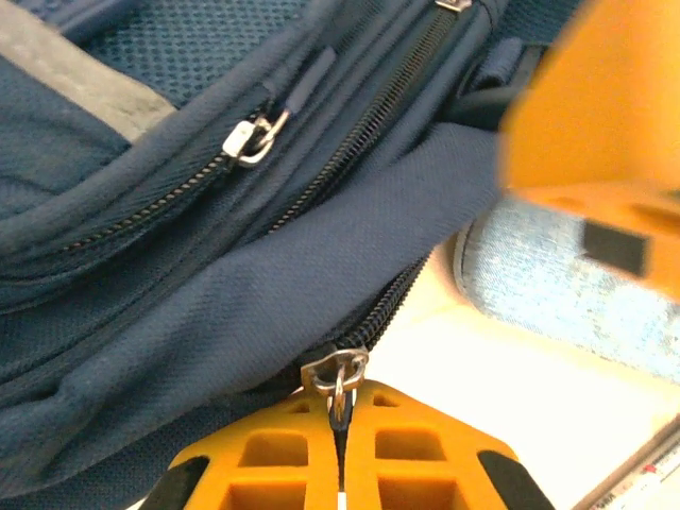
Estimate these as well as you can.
Seen from the camera, of the point at <219, 436> and the point at <557, 250> the further one is the point at <557, 250>.
Comparing how far the point at <330, 410> and the point at <576, 320> are from the camera, the nearer is the point at <330, 410>.
Along the camera's viewing axis, the point at <517, 303> is 170mm out.
The depth of the point at <339, 395> is 82mm.
Seen from the camera, the point at <504, 351> lies at a depth of 192mm.
